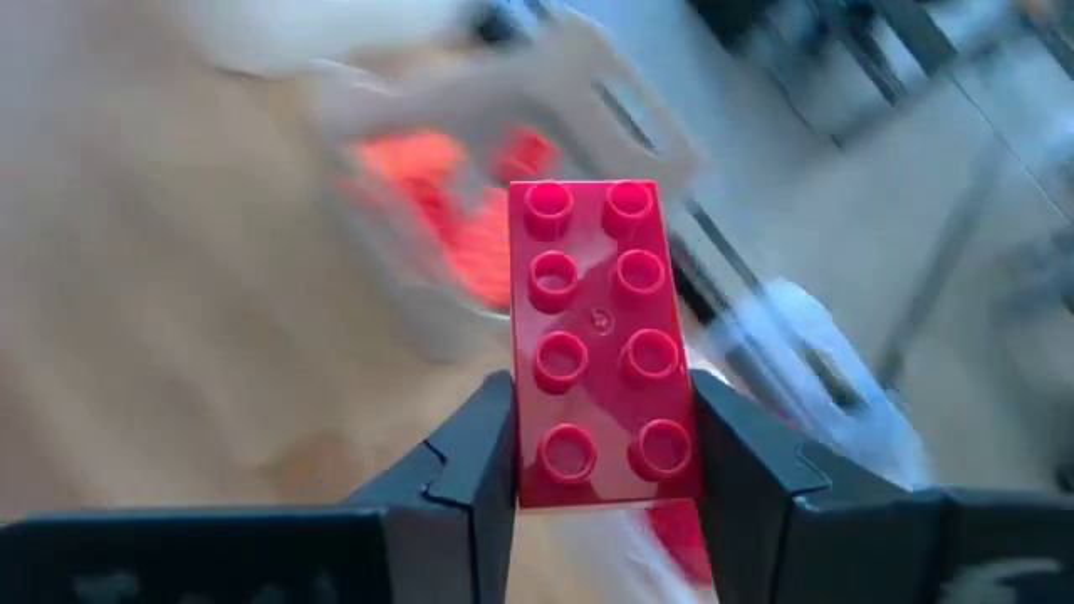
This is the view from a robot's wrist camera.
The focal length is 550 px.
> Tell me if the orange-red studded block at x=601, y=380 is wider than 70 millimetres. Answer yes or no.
no
